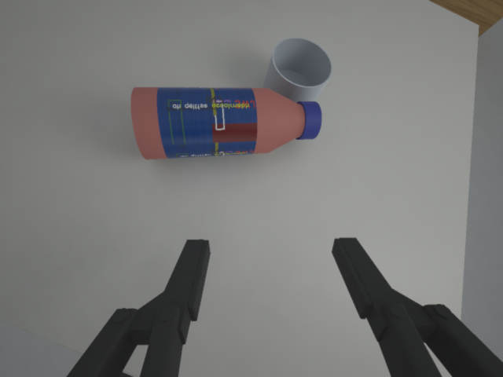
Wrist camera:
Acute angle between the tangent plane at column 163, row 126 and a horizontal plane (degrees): 36°
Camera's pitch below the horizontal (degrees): 70°
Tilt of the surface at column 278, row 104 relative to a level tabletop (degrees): 24°
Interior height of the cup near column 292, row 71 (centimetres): 3.4 cm
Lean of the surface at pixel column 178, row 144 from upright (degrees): 24°
